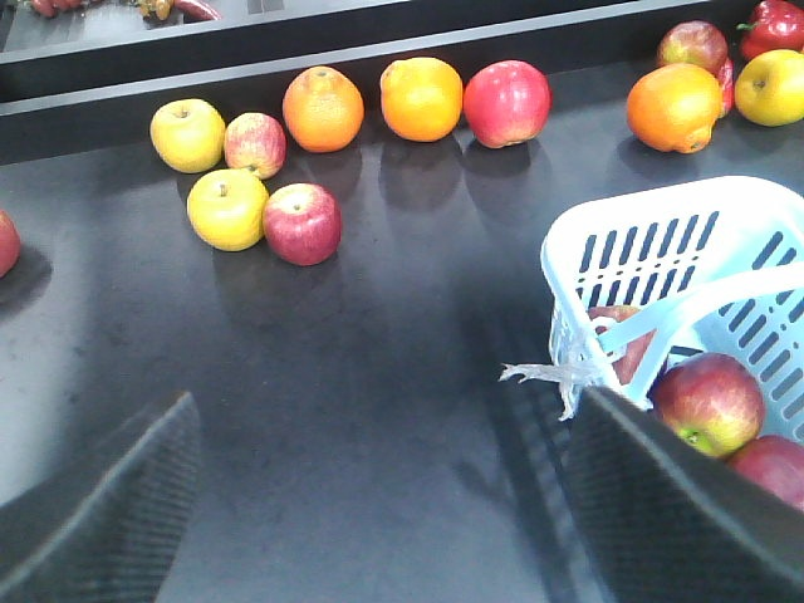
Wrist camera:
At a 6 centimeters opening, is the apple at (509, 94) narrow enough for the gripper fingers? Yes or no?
No.
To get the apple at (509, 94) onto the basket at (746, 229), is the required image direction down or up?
Down.
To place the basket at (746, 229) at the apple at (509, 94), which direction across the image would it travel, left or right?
Left.
